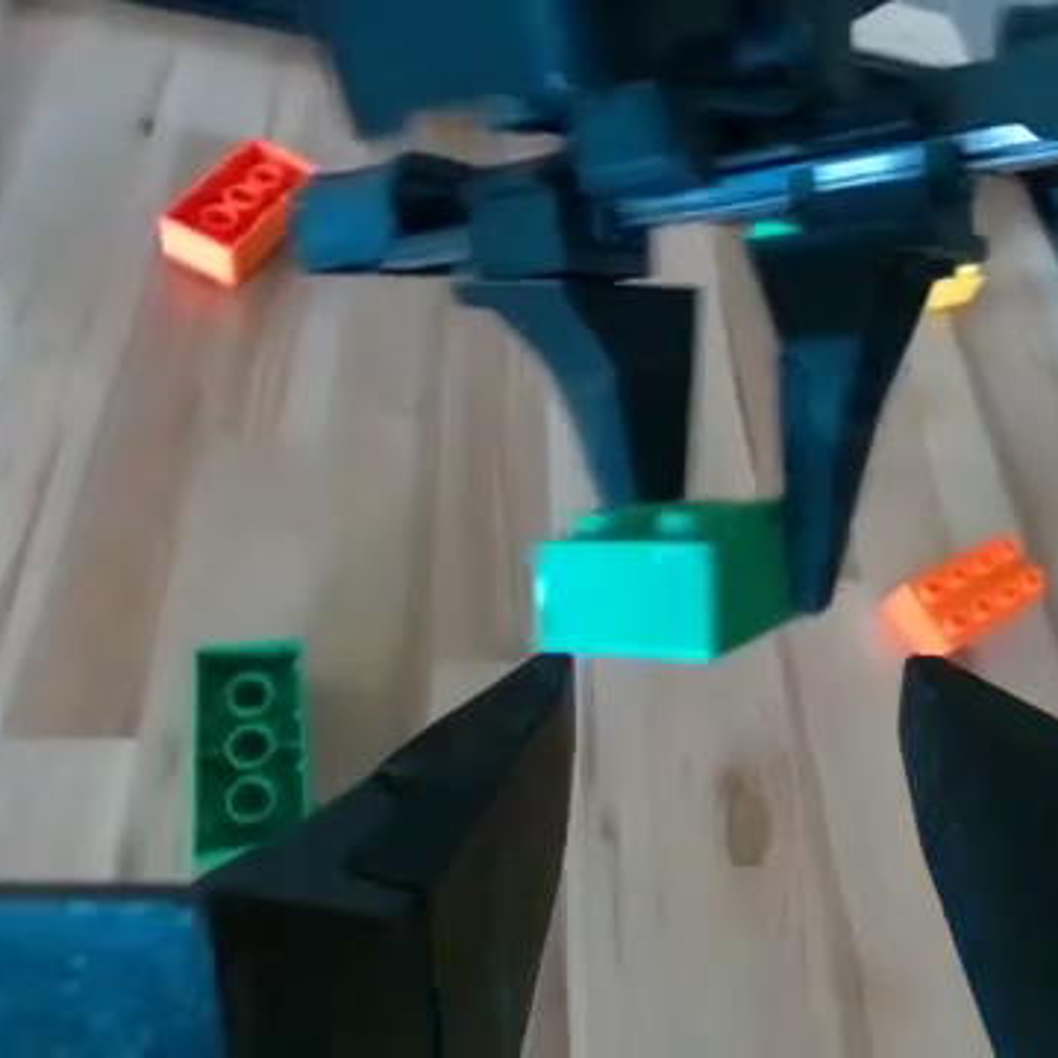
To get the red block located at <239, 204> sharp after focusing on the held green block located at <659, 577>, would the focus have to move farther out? Yes.
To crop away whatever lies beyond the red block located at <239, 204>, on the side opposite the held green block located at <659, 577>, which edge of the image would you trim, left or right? Left.
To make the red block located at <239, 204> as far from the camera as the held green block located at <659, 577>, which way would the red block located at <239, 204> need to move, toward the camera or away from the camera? Toward the camera.
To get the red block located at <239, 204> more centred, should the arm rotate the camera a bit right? No.
